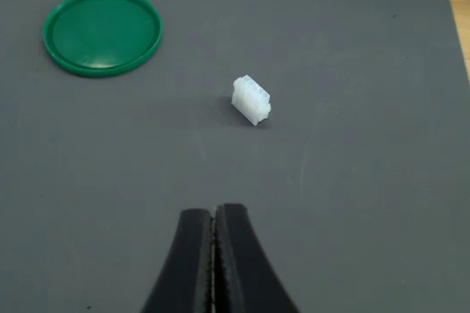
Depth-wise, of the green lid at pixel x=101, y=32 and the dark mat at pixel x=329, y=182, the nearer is the dark mat.
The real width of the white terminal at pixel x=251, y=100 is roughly 3 cm.
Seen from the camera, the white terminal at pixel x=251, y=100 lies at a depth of 35 cm.
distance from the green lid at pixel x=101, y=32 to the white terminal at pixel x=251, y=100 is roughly 13 cm
